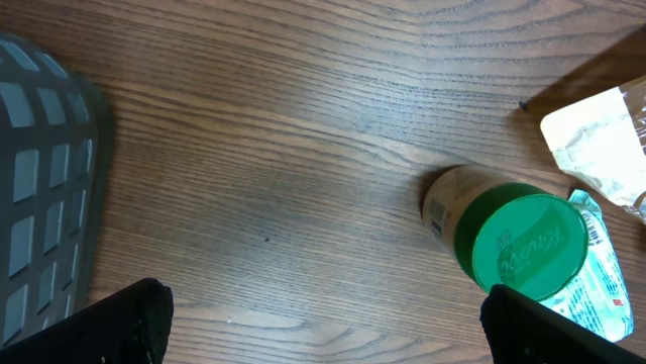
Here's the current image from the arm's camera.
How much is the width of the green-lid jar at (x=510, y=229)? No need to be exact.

about 0.06 metres

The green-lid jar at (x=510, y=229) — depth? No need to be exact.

about 0.17 metres

